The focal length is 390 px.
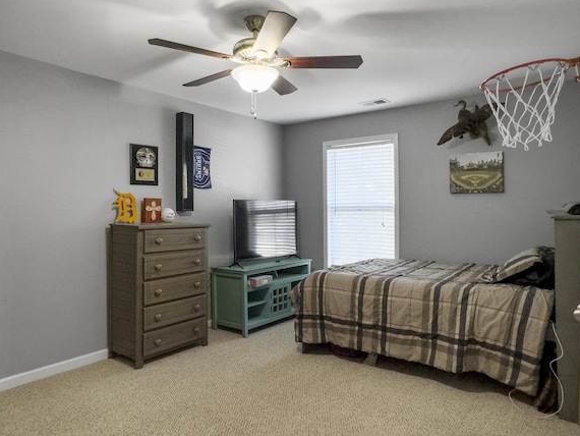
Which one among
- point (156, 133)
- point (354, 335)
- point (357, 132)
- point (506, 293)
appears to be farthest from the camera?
point (357, 132)

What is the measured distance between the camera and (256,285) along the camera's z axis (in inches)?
156

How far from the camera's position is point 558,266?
7.79ft

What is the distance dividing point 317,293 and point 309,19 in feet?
6.89

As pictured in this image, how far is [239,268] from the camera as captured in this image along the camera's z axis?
4.02 m

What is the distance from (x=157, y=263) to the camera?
10.5ft

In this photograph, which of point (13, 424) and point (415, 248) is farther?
point (415, 248)

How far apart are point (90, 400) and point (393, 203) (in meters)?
3.47

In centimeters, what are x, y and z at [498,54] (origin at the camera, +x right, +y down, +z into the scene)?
(153, -120, 288)

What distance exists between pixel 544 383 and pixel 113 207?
11.3 feet

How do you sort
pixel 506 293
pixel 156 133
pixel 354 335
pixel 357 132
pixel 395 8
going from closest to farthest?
1. pixel 395 8
2. pixel 506 293
3. pixel 354 335
4. pixel 156 133
5. pixel 357 132

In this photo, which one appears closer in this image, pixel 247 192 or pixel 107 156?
pixel 107 156

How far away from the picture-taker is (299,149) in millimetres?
5228

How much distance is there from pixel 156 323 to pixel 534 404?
2.71 meters

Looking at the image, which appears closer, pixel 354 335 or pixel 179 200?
pixel 354 335

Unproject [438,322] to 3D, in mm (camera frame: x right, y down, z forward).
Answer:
(1049, 738, 2813)

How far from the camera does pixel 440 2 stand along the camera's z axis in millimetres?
2146

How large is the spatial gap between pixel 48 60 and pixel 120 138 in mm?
788

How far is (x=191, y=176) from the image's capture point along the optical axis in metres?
3.94

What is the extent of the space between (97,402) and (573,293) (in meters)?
3.00

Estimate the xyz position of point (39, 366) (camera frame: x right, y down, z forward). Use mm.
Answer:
(-1875, 1105, 2921)

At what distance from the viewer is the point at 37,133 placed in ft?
9.50

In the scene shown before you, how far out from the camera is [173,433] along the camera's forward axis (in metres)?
2.18
